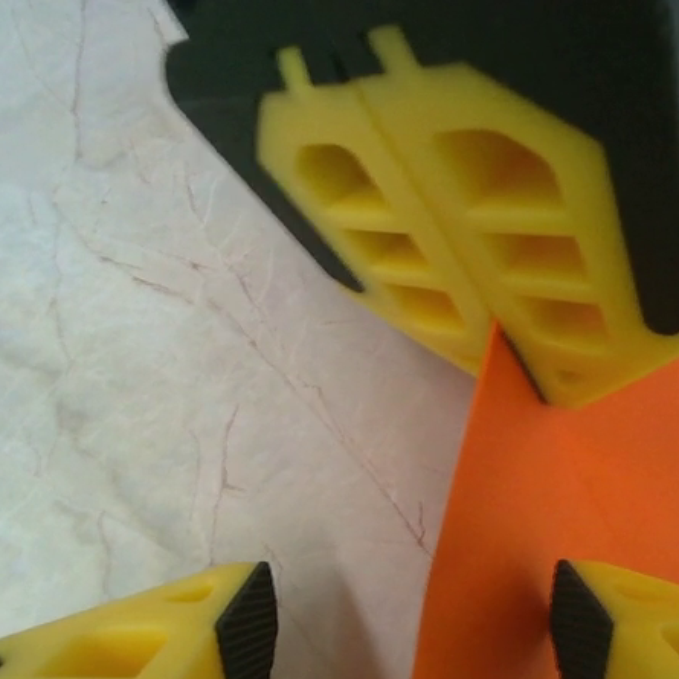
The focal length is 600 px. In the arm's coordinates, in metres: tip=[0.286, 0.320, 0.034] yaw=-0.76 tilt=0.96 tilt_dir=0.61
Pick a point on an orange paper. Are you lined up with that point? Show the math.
Orange paper: at (672, 479)
Spot straight below the gripper: (382, 608)
Gap right in the image ≈ 0.061 m
Gap up in the image ≈ 0.026 m
Image right, in the arm's axes = (cos(yaw), sin(yaw)) = (cos(-0.76), sin(-0.76)) = (0.725, -0.689)
Image up, in the arm's axes = (-sin(yaw), cos(yaw)) = (0.689, 0.725)
Move = gap right × image right + gap up × image up = 0.061 × (0.725, -0.689) + 0.026 × (0.689, 0.725) = (0.062, -0.023) m
New position = tip + move = (0.286, 0.320) + (0.062, -0.023) = (0.348, 0.297) m
Length of the move = √(0.062² + (-0.023)²) = 0.066 m
Lined up (within 0.02 m)? 0.066 ≥ 0.02, so no
